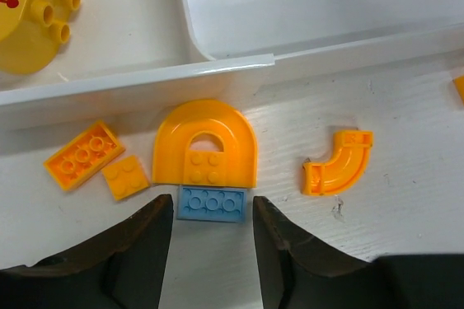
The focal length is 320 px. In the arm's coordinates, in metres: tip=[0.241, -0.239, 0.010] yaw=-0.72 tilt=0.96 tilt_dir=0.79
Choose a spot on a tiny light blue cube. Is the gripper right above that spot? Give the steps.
Tiny light blue cube: pixel (200, 203)
Going straight down, the gripper lands at: (216, 202)
Offset right in the picture: about -0.008 m
Offset up in the picture: about 0.000 m
Picture right, in the arm's axes = (cos(yaw), sin(yaw)) = (cos(-0.72), sin(-0.72)) = (0.752, -0.659)
Picture up, in the arm's axes = (-sin(yaw), cos(yaw)) = (0.659, 0.752)
Move = offset right * picture right + offset up * picture up = -0.008 * (0.752, -0.659) + 0.000 * (0.659, 0.752) = (-0.006, 0.005) m
New position = tip + move = (0.241, -0.239) + (-0.006, 0.005) = (0.235, -0.234) m
Distance to move = sqrt((-0.006)^2 + 0.005^2) = 0.008 m
Lined up (within 0.02 m)? 0.008 < 0.02, so yes
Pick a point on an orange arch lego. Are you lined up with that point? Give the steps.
Orange arch lego: pixel (230, 166)
Going straight down, the gripper lands at: (216, 202)
Offset right in the picture: about 0.005 m
Offset up in the picture: about 0.017 m
Picture right, in the arm's axes = (cos(yaw), sin(yaw)) = (cos(-0.72), sin(-0.72)) = (0.752, -0.659)
Picture up, in the arm's axes = (-sin(yaw), cos(yaw)) = (0.659, 0.752)
Move = offset right * picture right + offset up * picture up = 0.005 * (0.752, -0.659) + 0.017 * (0.659, 0.752) = (0.015, 0.009) m
New position = tip + move = (0.241, -0.239) + (0.015, 0.009) = (0.256, -0.230) m
Distance to move = sqrt(0.015^2 + 0.009^2) = 0.017 m
Lined up (within 0.02 m)? 0.017 < 0.02, so yes
